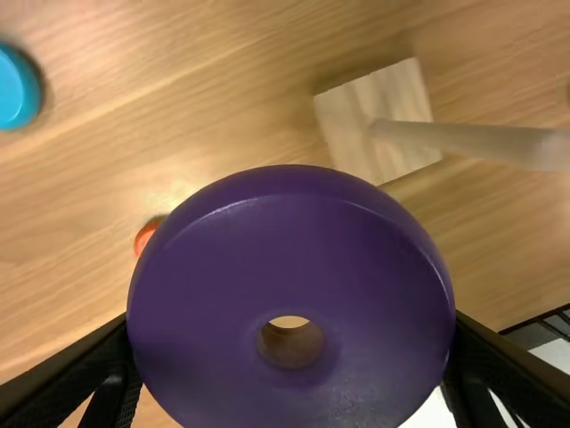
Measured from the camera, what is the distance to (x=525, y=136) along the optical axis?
0.125m

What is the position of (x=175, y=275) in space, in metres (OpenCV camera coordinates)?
(-0.023, 0.013, 0.070)

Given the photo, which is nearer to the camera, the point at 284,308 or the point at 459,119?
the point at 284,308

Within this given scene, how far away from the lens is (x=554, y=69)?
288 millimetres

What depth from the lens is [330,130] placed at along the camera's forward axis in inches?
10.57

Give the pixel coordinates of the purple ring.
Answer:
[215, 268]

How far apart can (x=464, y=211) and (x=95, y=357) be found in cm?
32.0

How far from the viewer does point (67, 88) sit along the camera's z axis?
0.262m

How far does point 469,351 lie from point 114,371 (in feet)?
0.259

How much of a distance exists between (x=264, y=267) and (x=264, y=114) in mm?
228

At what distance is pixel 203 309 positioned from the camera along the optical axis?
0.238 ft

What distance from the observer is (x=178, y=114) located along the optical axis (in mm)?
274

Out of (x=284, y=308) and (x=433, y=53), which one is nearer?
(x=284, y=308)

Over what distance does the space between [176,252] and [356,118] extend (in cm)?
22.6

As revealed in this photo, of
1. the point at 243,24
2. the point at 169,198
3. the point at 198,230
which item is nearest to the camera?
the point at 198,230

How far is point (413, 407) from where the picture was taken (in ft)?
0.270

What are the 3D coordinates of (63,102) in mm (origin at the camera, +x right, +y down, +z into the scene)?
(-172, -84, 264)

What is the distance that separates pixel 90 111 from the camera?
0.267 meters
